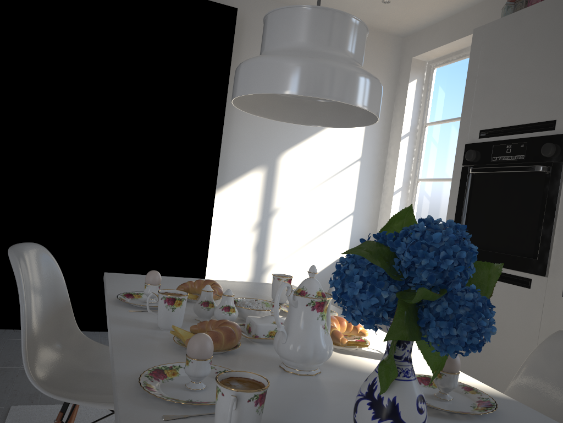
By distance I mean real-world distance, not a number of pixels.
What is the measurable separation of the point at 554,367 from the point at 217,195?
2.86m

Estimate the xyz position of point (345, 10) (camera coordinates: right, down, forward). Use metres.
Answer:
(0.49, -1.70, 3.78)

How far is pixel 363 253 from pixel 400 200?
3592 millimetres

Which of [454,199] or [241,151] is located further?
[241,151]

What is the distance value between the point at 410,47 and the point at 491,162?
205 cm

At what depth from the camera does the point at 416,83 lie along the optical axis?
4.09 m

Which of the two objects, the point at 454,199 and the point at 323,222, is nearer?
the point at 454,199

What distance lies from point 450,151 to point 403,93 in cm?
70

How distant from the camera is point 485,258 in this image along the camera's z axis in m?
2.39

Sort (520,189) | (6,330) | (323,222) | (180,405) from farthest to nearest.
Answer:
1. (323,222)
2. (6,330)
3. (520,189)
4. (180,405)

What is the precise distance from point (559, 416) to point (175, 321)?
97 cm

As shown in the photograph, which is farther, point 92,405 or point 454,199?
point 454,199

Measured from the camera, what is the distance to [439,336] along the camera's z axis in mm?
645

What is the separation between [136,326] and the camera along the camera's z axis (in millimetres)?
1226

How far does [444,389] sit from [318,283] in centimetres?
33

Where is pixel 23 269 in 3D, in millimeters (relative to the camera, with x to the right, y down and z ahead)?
(-724, 109, 1369)

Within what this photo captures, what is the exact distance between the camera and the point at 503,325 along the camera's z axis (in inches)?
89.1

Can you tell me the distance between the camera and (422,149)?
4.08m

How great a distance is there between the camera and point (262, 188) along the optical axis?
12.7ft

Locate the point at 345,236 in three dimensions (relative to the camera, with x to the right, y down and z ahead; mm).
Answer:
(544, 51, 4175)

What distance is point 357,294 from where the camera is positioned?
0.69m

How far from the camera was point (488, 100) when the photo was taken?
2.49 metres

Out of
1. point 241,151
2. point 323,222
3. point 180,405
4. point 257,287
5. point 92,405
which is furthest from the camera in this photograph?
point 323,222
